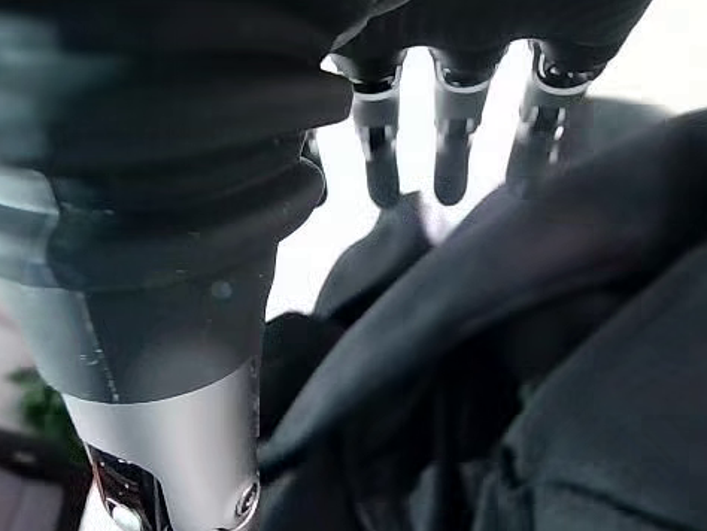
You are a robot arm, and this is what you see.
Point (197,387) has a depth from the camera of 0.076 m.
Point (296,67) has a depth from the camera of 0.065 m.
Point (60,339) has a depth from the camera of 0.066 m.
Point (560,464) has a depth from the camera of 0.159 m.
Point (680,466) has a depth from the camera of 0.144 m.
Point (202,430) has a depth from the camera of 0.080 m.
